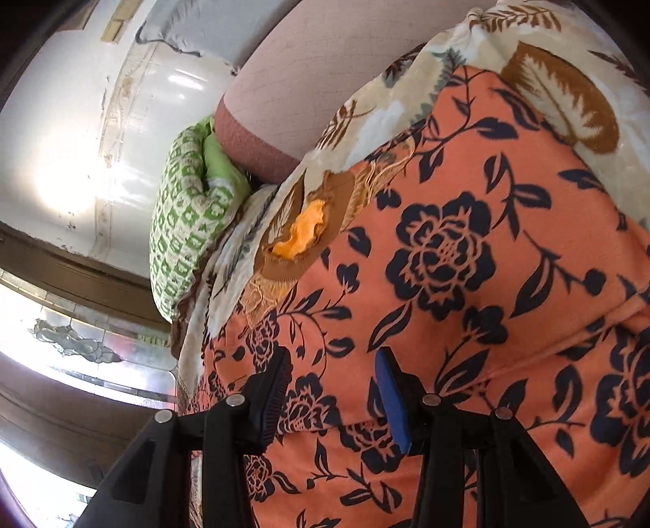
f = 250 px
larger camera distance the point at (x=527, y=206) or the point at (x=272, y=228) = point at (x=272, y=228)
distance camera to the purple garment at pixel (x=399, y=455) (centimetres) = Not in this picture.
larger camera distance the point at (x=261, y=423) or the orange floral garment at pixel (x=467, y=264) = orange floral garment at pixel (x=467, y=264)
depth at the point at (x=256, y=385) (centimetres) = 8.8
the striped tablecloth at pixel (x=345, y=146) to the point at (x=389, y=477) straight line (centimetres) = Not visible.
